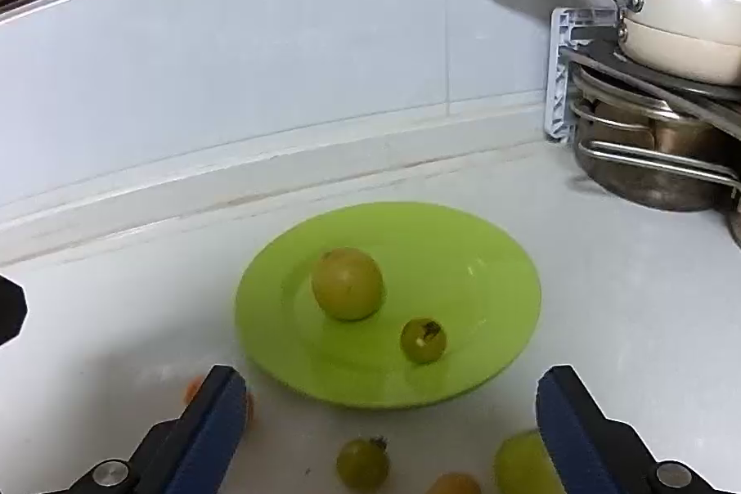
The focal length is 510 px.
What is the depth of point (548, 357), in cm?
31.9
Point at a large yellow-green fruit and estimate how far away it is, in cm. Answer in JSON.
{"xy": [345, 276], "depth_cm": 33.2}
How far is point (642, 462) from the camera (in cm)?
7.6
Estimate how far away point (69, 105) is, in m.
0.41
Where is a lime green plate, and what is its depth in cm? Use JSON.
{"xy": [450, 267], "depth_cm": 39.6}
